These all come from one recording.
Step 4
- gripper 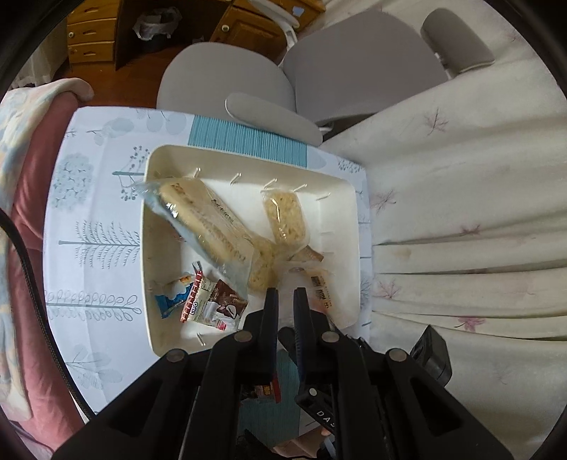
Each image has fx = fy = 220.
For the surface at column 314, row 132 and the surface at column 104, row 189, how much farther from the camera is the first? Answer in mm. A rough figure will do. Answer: 211 millimetres
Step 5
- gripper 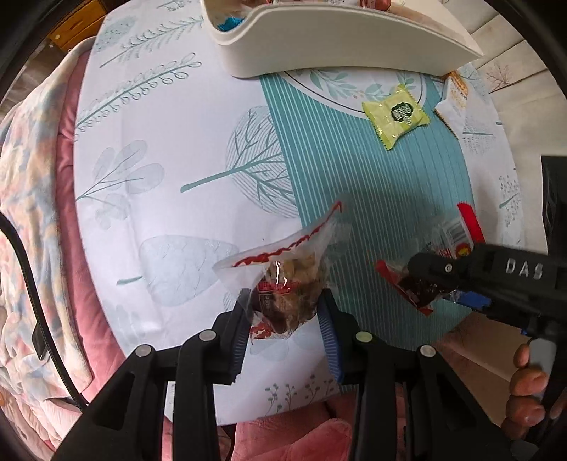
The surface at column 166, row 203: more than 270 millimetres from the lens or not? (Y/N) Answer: N
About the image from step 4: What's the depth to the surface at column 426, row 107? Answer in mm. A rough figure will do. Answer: 293 millimetres
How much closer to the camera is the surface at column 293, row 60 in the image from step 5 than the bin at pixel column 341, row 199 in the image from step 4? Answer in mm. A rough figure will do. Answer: 255 millimetres
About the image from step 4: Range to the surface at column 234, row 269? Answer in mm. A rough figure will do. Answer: 216 millimetres
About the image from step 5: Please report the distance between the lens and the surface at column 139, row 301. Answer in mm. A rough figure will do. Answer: 137 millimetres
